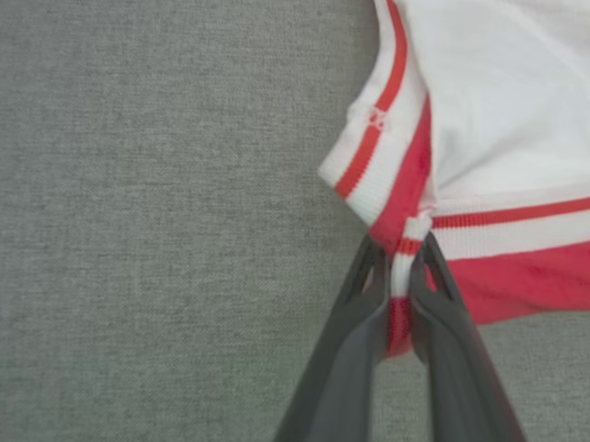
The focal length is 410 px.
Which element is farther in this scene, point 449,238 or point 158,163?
point 158,163

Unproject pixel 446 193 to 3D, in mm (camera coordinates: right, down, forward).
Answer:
(54, -10, 139)

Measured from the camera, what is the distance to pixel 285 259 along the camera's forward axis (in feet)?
0.482

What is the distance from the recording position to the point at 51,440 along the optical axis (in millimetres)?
142

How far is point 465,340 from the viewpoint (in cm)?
6.8

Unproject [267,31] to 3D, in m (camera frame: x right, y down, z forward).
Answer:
(-0.011, -0.077, 0.169)

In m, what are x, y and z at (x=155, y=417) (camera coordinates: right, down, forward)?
(-0.043, 0.062, 0.141)

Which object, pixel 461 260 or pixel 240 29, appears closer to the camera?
pixel 461 260

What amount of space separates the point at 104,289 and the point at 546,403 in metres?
0.157

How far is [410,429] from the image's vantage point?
0.133 m

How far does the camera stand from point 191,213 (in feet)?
0.503

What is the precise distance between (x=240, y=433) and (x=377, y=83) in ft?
0.419

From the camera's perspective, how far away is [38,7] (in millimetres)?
182

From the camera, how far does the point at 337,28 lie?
16.7 centimetres

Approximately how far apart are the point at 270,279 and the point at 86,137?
0.278 feet

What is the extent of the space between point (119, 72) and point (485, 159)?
0.142 m

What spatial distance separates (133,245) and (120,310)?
22mm

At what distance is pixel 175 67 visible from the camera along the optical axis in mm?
168

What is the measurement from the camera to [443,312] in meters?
0.075

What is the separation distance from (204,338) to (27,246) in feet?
0.220
